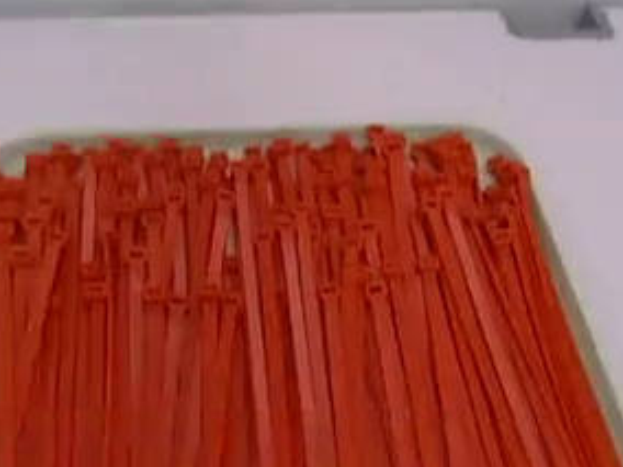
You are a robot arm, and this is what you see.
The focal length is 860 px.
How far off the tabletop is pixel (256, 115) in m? 0.000
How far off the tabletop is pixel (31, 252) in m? 0.016
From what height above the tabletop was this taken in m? 0.289
